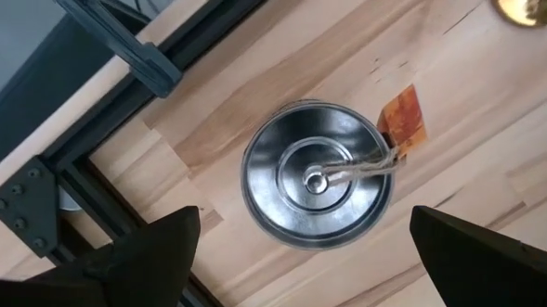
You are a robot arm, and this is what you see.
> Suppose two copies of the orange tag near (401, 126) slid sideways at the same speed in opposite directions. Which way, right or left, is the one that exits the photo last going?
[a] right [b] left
[b]
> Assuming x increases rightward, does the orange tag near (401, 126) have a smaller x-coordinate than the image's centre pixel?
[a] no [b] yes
[a]
